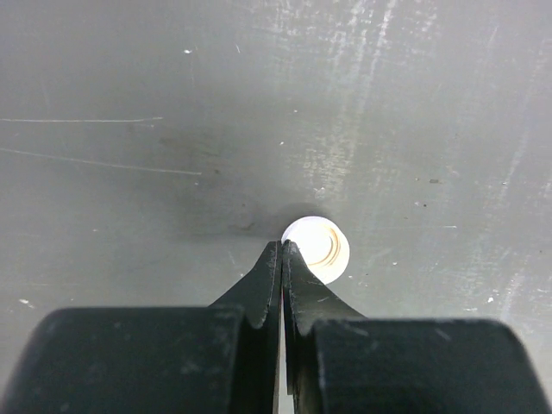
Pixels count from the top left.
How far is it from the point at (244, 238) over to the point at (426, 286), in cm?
The distance is about 10.1 cm.
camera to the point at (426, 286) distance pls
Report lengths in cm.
17.9 cm, roughly.
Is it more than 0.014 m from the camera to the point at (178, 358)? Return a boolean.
true
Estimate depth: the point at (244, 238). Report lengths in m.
0.160 m or so.
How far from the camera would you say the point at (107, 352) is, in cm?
Close to 3.4 cm.
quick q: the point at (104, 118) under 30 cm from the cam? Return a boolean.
true
